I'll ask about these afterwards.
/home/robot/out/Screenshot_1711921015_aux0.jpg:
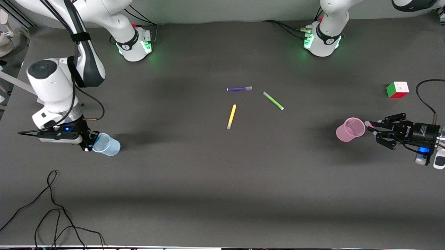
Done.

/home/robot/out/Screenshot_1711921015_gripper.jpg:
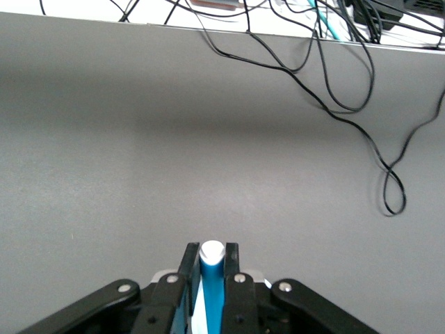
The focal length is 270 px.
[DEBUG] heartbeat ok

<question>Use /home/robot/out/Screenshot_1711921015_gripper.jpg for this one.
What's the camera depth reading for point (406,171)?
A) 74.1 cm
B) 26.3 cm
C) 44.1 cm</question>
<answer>C) 44.1 cm</answer>
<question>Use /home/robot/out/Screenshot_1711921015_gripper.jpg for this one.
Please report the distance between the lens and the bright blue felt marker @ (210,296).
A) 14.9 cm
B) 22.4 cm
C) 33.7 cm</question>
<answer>A) 14.9 cm</answer>
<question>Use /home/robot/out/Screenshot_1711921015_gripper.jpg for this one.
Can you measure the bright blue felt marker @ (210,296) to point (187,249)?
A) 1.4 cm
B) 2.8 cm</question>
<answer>B) 2.8 cm</answer>
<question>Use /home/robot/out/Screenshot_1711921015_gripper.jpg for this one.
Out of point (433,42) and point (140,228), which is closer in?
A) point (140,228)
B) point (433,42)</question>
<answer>A) point (140,228)</answer>
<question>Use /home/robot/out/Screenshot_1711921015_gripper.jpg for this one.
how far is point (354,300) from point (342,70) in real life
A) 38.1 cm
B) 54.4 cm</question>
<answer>A) 38.1 cm</answer>
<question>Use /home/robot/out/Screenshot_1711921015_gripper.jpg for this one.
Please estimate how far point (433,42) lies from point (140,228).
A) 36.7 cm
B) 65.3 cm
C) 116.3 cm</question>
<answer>B) 65.3 cm</answer>
